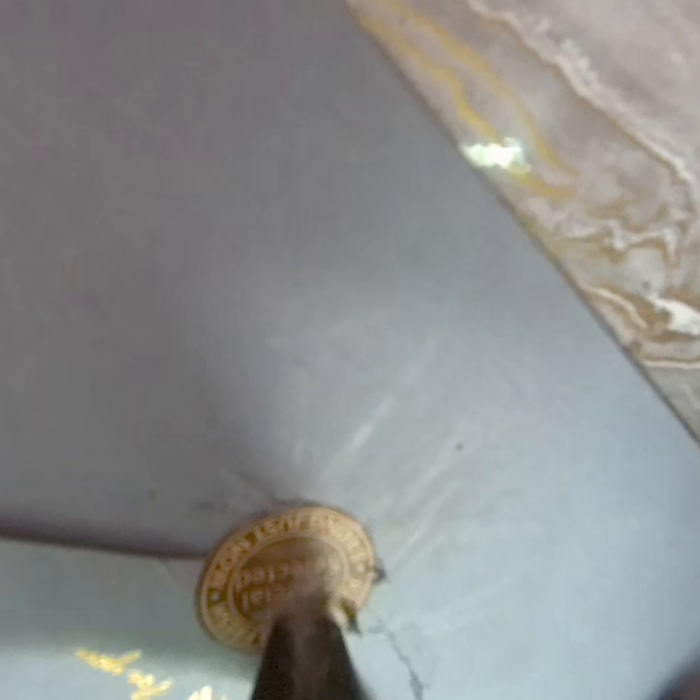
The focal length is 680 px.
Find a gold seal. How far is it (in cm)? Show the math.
Position in the image: (282, 577)
Edge pixels: (196, 605), (373, 547)
Span in the image = sqrt((373 - 196)**2 + (605 - 547)**2) = 186 px
Real span ~ 2.5 cm
Distance = focal length * real span / span in the image = 680 * 2.5 / 186 = 9.1 cm
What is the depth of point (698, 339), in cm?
9.3
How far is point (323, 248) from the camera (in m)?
0.07
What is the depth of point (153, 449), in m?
0.08
